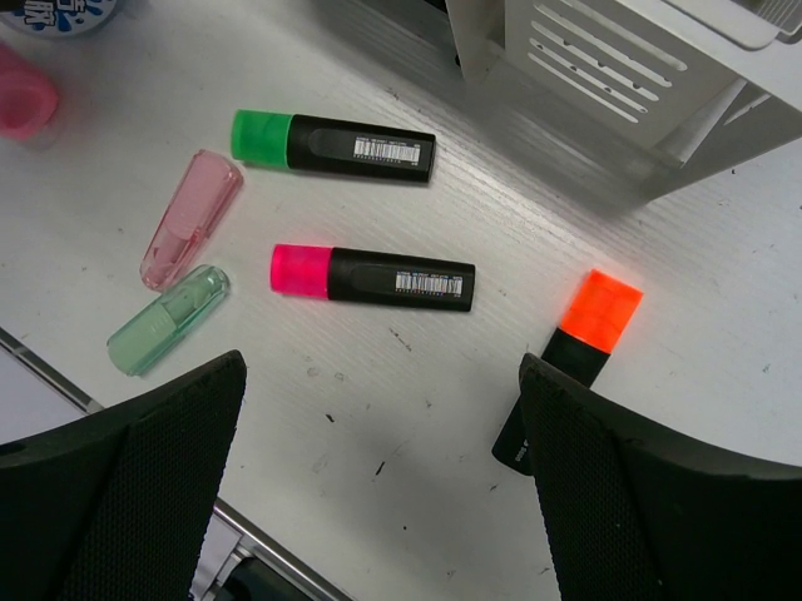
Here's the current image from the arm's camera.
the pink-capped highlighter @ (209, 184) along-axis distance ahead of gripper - 5.3 inches.
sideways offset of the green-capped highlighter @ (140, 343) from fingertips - Left: 5.6 inches.
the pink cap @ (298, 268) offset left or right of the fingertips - Left: 1.8 inches.
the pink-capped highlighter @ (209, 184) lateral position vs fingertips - Left: 3.8 inches.
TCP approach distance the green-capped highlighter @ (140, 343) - 3.0 inches.
